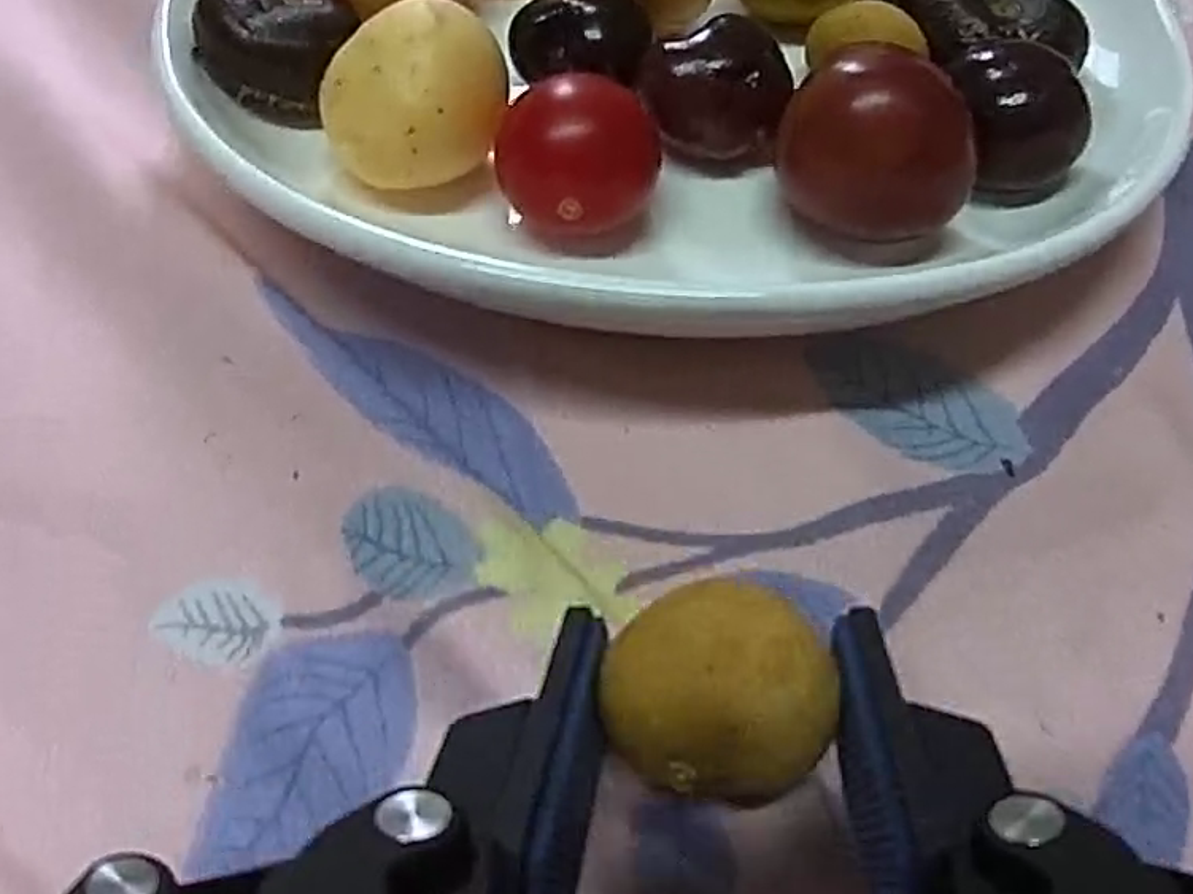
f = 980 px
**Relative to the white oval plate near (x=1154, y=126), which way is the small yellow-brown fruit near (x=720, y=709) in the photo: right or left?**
Left.

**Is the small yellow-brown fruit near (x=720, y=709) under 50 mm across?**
Yes.

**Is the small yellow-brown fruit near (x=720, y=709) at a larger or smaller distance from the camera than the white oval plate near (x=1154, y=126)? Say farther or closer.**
Closer.

